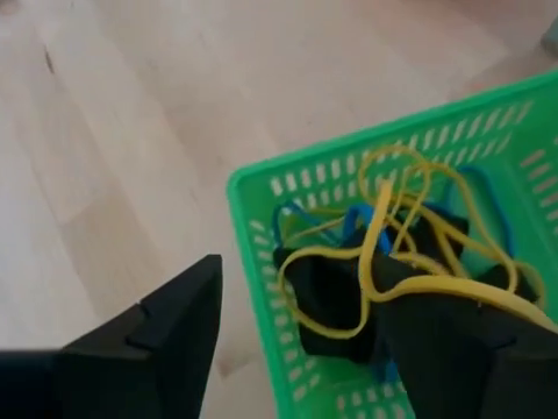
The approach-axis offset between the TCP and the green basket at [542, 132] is 80 mm.
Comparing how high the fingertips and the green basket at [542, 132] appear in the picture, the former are lower.
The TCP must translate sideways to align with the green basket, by 117 mm right.
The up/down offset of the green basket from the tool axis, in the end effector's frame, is 28 mm up.
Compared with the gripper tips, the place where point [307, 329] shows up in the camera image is lower.
